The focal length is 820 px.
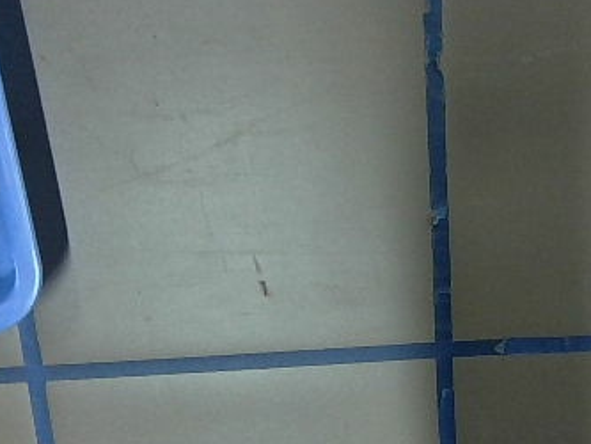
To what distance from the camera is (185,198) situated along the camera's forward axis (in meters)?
0.47

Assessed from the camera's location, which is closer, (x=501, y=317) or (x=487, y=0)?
(x=487, y=0)

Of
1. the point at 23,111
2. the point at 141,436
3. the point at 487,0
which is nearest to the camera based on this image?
the point at 487,0

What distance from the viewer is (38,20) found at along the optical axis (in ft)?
1.48

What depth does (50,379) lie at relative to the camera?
499 mm

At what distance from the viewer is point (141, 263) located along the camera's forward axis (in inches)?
18.84

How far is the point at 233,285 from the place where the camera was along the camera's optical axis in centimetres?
47.8

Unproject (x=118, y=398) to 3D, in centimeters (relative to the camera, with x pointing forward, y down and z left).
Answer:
(49.9, 10.5, 10.5)

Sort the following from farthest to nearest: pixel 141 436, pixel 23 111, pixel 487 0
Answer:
1. pixel 141 436
2. pixel 23 111
3. pixel 487 0

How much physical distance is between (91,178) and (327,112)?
13.6 centimetres

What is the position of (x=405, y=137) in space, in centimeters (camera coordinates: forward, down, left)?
(45.0, -4.6, -6.1)

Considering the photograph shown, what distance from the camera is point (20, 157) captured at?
18.47 inches

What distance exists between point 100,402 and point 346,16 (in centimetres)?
26.6

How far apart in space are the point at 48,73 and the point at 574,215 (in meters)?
0.30

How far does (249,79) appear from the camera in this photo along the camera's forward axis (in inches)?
17.70

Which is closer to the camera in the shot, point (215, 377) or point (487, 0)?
point (487, 0)

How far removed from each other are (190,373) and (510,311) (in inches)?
7.53

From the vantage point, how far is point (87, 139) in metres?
0.46

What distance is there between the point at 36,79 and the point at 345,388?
0.24 meters

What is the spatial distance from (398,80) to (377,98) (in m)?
0.01

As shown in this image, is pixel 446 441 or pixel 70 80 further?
pixel 446 441

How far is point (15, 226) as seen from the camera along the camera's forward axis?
44.6 cm

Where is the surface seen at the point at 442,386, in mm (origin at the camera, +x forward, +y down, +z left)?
(482, 98, -87)
